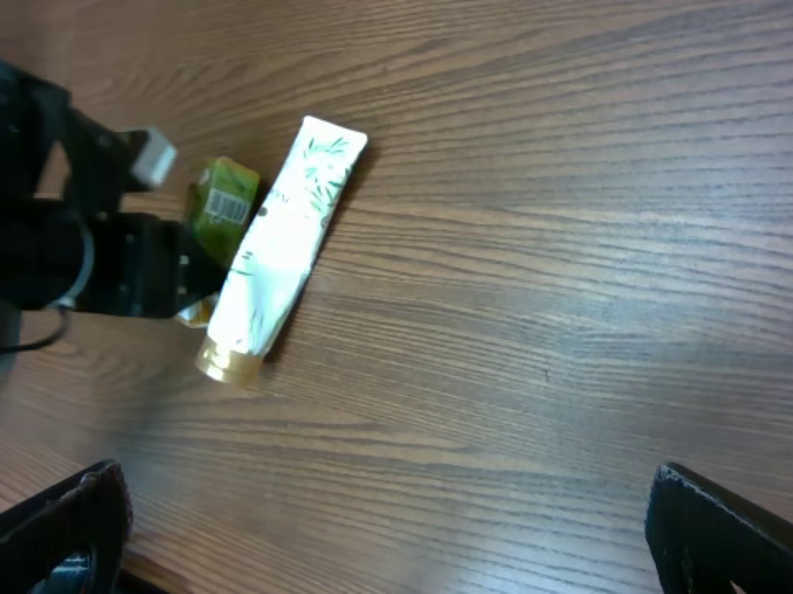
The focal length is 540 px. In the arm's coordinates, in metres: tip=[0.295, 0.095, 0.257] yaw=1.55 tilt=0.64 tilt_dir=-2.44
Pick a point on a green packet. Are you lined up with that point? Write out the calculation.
Green packet: at (222, 195)
Where the gripper would land if it went straight down: (575, 363)
Offset right in the image ≈ -0.255 m
Offset up in the image ≈ 0.122 m
Image right, in the arm's axes = (cos(yaw), sin(yaw)) = (cos(1.55), sin(1.55)) = (0.021, 1.000)
Image up, in the arm's axes = (-sin(yaw), cos(yaw)) = (-1.000, 0.021)
Move = offset right × image right + offset up × image up = -0.255 × (0.021, 1.000) + 0.122 × (-1.000, 0.021) = (-0.127, -0.252) m
Target = tip + move = (0.295, 0.095) + (-0.127, -0.252) = (0.168, -0.157) m
Distance to move = √((-0.127)² + (-0.252)²) = 0.282 m
Lined up (within 0.02 m)? 0.282 ≥ 0.02, so no
